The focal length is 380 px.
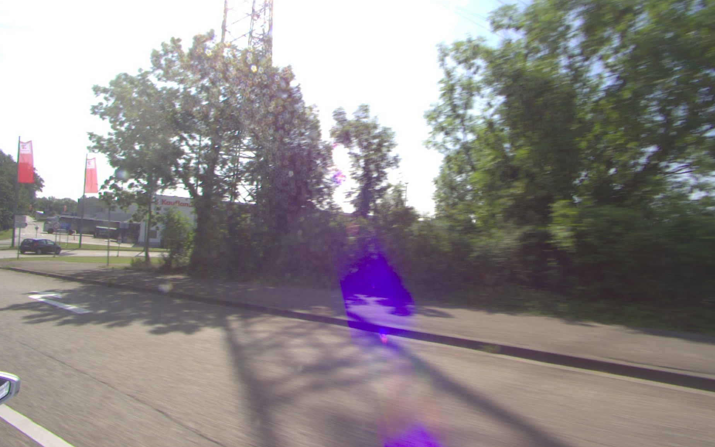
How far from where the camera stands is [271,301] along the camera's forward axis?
26.0 feet

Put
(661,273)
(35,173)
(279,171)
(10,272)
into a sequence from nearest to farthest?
(661,273), (279,171), (10,272), (35,173)

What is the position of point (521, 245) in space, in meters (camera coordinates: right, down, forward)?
(3.11, 0.40, 7.23)

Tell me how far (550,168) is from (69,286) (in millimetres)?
13682

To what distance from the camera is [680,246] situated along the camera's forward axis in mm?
5932

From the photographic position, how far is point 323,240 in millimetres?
10916

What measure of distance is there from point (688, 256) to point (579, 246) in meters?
1.50

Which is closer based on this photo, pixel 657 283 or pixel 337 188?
pixel 657 283

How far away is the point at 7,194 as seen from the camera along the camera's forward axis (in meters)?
72.9

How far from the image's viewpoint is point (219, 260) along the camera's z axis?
13.0 meters

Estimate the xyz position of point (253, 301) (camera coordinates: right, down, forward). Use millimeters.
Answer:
(-2183, 1571, 7935)

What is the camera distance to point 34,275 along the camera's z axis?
1431 cm

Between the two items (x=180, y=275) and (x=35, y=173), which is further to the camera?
(x=35, y=173)

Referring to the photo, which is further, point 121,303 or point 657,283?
point 121,303

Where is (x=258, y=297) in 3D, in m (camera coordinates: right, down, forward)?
(-2.22, 1.61, 8.49)

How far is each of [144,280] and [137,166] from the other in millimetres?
4028

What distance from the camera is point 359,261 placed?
9.59m

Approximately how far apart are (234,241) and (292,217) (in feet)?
8.51

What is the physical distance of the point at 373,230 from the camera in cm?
987

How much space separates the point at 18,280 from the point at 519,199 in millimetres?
15913

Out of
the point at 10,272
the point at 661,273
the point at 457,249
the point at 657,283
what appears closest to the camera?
the point at 657,283

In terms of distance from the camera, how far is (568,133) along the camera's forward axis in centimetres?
942

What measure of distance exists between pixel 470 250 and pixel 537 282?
1405mm
